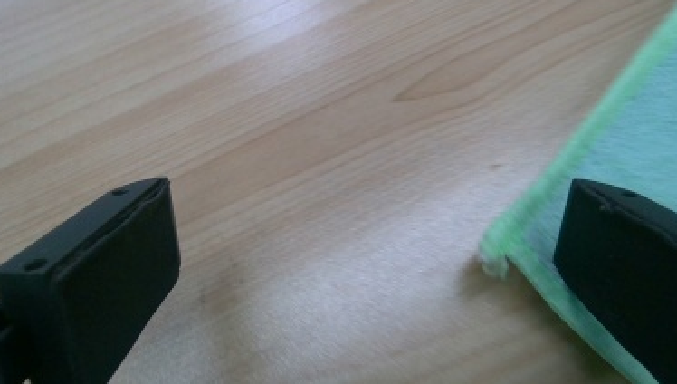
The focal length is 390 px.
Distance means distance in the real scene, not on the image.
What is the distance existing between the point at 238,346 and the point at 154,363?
0.022m

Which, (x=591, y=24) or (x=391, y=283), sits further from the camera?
(x=591, y=24)

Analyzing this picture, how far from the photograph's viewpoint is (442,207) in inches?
4.42

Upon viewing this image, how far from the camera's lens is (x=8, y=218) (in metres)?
0.122

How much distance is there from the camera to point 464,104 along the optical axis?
12.8 centimetres

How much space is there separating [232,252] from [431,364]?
0.198ft

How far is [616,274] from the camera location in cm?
7.2

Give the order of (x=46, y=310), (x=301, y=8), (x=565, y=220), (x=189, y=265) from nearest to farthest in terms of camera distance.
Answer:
(x=46, y=310)
(x=565, y=220)
(x=189, y=265)
(x=301, y=8)

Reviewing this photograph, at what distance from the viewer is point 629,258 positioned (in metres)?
0.070

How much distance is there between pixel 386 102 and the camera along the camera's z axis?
0.131 meters

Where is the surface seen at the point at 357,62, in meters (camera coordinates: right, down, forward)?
(0.007, -0.046, 0.140)

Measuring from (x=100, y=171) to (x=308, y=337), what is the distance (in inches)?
3.43

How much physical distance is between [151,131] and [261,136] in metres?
0.039

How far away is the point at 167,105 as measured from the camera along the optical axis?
5.43 inches

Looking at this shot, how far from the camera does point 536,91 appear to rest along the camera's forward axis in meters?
0.128

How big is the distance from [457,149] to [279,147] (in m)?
0.056

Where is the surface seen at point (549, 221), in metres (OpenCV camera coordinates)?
(0.051, 0.007, 0.095)

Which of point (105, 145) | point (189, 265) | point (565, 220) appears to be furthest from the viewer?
point (105, 145)

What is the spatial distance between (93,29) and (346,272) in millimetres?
145

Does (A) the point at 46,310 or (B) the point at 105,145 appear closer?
(A) the point at 46,310

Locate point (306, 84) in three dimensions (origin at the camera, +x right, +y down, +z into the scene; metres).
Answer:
(-0.011, -0.037, 0.137)

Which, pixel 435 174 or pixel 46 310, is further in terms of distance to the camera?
pixel 435 174

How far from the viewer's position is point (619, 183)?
98 millimetres
